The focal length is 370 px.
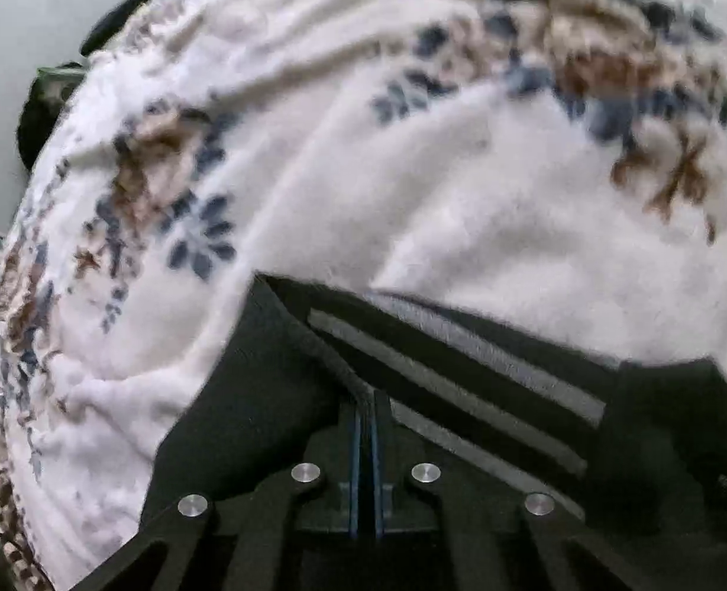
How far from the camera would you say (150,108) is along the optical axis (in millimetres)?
212

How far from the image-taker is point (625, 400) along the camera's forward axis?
9.0cm

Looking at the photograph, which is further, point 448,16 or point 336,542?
point 448,16

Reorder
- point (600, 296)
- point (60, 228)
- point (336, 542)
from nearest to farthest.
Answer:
1. point (336, 542)
2. point (600, 296)
3. point (60, 228)

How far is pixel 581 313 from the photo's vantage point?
0.101 metres

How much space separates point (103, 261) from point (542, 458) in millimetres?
257

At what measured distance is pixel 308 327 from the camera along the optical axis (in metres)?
0.128

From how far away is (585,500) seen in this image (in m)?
0.089

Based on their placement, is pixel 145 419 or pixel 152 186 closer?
pixel 145 419

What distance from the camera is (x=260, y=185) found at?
15.2 cm

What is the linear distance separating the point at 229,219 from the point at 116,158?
161 millimetres

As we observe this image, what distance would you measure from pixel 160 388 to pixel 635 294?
199mm

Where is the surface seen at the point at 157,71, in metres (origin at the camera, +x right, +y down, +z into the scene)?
(-0.175, -0.192, 0.228)

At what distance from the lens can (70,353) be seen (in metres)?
0.188

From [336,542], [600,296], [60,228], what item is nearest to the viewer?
[336,542]

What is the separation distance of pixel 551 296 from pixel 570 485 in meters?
0.063

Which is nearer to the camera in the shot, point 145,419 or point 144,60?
point 145,419

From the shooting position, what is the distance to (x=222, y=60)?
0.624 ft

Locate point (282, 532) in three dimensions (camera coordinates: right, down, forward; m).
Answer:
(-0.015, 0.044, 0.056)

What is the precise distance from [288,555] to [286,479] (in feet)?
0.068

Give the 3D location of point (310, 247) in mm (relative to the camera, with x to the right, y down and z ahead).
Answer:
(-20, -18, 136)

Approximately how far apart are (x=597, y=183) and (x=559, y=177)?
14 millimetres

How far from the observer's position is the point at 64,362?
7.36 inches
